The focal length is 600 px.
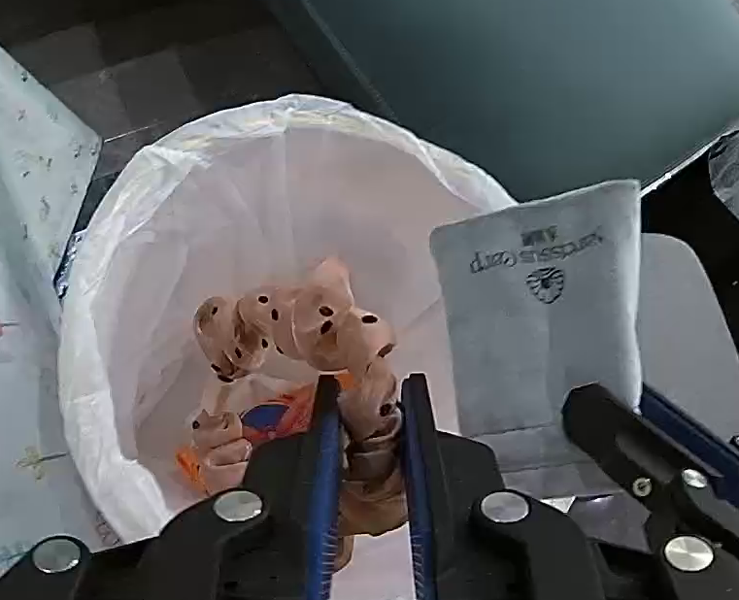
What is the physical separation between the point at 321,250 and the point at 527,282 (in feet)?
0.751

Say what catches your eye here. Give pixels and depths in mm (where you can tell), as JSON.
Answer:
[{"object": "plastic liner", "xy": [136, 284]}, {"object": "peach spotted scrunchie", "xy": [301, 333], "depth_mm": 121}]

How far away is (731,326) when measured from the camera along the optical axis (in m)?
0.800

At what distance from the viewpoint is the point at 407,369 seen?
42.6 centimetres

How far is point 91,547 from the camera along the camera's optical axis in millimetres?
205

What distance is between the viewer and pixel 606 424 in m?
0.155

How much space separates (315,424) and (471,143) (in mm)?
453

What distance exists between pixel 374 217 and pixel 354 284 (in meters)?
0.068

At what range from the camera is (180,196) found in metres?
0.272

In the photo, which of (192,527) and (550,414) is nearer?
(192,527)

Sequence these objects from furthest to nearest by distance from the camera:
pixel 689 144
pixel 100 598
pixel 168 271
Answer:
pixel 689 144 → pixel 168 271 → pixel 100 598

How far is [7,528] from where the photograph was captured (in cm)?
19.5

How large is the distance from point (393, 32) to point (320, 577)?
1.784ft

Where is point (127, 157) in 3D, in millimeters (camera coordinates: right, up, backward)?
(-342, 194, -778)

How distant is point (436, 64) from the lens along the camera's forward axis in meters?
0.518

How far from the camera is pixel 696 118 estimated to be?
0.651 meters

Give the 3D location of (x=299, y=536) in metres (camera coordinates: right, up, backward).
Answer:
(-0.010, -0.034, -0.080)

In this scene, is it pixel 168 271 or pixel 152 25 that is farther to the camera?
pixel 152 25
